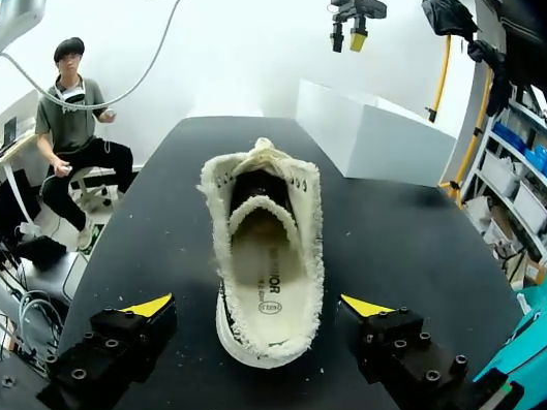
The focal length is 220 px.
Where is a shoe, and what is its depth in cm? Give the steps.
Position in the image: (259, 308)
Edge pixels: (217, 259), (321, 246)
Size in pixels = √((321 − 217)² + (259 − 246)²) = 105 px
Real size ≈ 7.4 cm
Distance from the camera = focal length × real size / size in pixels = 220 × 7.4 / 105 = 15.5 cm
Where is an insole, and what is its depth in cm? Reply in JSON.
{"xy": [270, 273], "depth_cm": 17.8}
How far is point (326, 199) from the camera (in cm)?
31.0
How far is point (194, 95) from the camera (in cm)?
131.1
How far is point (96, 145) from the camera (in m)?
1.018
